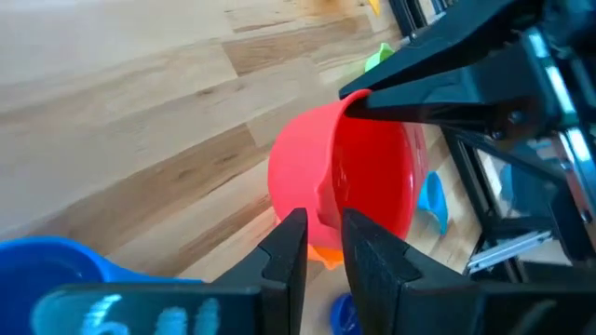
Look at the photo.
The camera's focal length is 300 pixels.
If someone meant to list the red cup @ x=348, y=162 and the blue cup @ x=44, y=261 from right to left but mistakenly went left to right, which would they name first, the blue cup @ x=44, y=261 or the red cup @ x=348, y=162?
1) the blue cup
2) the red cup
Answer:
1
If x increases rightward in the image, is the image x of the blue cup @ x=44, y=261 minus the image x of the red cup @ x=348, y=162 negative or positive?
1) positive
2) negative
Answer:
2
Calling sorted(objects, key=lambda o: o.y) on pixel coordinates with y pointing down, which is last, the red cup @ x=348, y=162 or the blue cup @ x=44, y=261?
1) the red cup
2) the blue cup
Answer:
2
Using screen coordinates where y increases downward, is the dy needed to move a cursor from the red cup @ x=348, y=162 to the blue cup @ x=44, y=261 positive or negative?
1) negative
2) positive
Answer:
2
